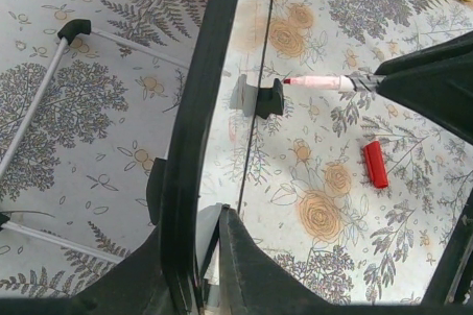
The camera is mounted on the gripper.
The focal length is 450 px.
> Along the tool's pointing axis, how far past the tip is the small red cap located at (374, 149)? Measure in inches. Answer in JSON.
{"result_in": 6.9}
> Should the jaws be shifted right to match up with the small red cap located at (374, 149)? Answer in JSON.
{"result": true}
